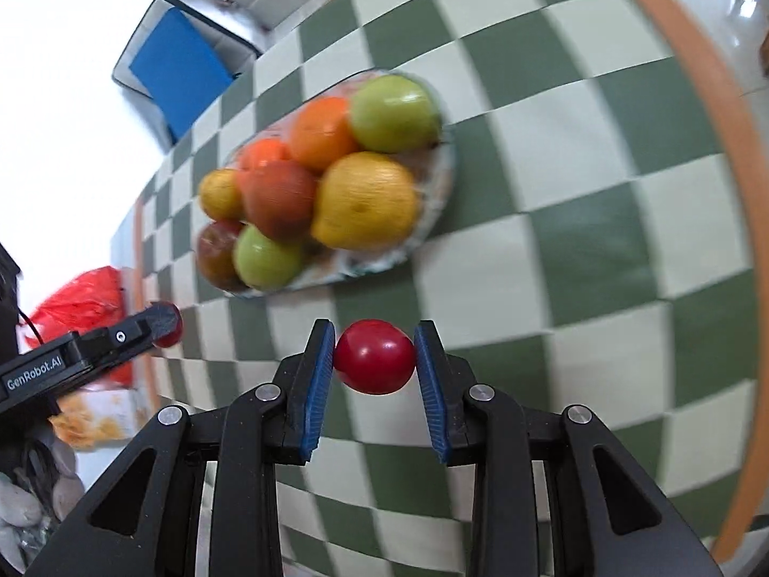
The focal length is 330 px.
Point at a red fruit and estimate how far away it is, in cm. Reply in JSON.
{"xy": [374, 355], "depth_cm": 11.1}
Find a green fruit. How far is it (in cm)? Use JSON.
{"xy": [391, 112], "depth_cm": 18.4}
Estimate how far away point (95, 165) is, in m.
0.75
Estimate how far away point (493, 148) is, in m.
0.21
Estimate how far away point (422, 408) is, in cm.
22.5
